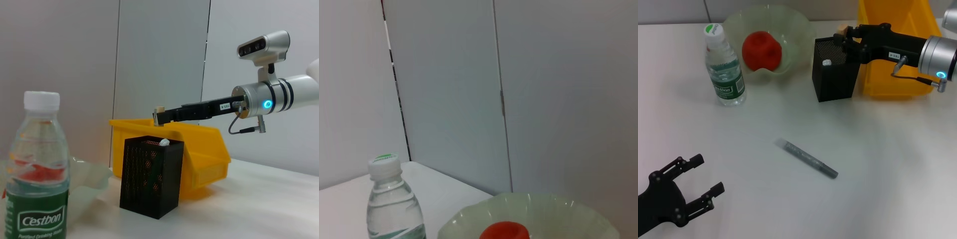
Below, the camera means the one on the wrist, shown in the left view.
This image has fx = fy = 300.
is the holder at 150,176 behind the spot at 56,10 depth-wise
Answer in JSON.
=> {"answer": false}
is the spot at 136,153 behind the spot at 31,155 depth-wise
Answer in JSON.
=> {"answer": true}
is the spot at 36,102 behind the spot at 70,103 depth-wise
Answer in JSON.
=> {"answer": false}
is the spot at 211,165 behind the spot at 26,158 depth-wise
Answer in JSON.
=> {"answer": true}
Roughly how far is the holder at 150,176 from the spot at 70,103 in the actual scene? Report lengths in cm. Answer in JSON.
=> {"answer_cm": 25.2}
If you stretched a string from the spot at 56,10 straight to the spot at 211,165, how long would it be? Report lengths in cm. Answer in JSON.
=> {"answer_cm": 40.3}
